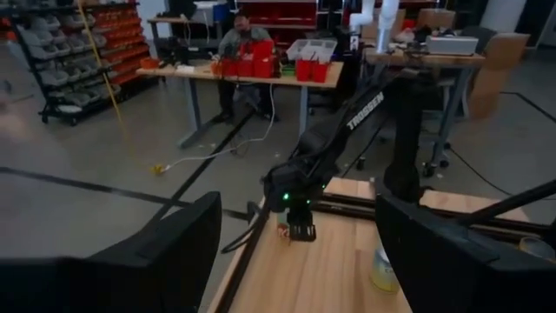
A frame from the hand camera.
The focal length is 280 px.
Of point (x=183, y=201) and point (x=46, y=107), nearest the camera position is point (x=183, y=201).
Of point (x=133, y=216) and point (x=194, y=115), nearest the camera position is point (x=133, y=216).
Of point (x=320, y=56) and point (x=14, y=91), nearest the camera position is point (x=320, y=56).
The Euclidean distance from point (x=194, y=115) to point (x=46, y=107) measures 1.98 m.
